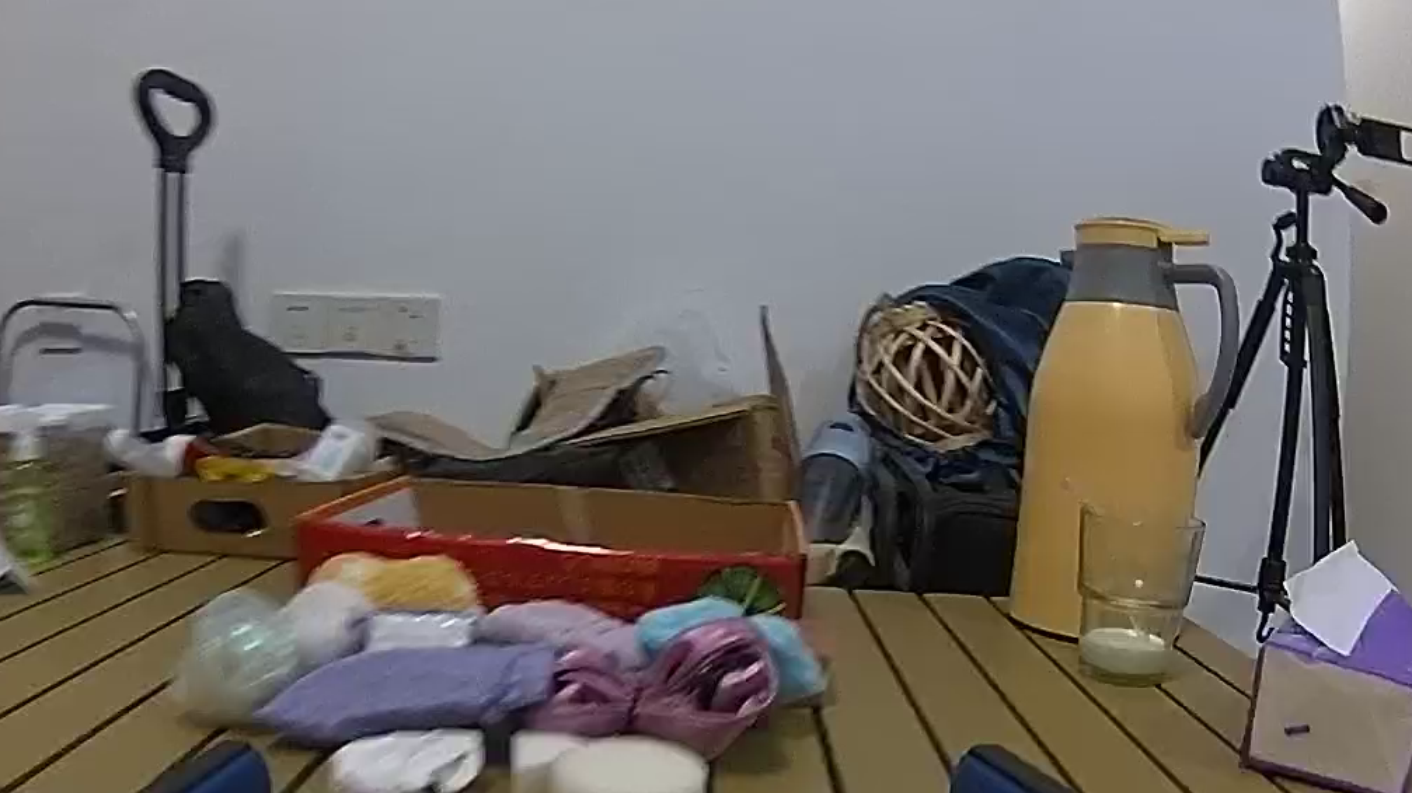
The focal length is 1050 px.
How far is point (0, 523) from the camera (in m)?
0.799
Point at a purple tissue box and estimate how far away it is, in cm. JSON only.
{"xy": [1331, 719], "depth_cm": 42.6}
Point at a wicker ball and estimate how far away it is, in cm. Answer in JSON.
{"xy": [919, 371], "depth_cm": 124.5}
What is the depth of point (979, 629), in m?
0.745
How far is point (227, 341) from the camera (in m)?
1.244
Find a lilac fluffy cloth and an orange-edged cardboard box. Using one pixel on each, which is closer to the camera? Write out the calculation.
Lilac fluffy cloth: pixel (389, 687), depth ≈ 47.2 cm
Orange-edged cardboard box: pixel (560, 561), depth ≈ 64.4 cm
Comparison: 47.2 < 64.4
Answer: lilac fluffy cloth
